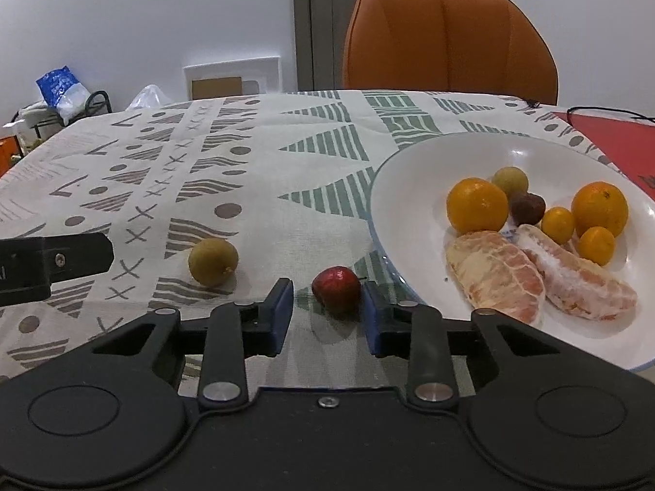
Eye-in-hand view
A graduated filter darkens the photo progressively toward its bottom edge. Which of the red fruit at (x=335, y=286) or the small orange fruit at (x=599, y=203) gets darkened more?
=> The red fruit
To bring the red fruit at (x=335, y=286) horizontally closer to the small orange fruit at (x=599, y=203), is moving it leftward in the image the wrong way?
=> Yes
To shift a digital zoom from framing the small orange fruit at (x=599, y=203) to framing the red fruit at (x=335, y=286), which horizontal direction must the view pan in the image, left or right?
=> Left
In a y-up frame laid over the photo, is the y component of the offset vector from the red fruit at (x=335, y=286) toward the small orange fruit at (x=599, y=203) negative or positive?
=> Positive
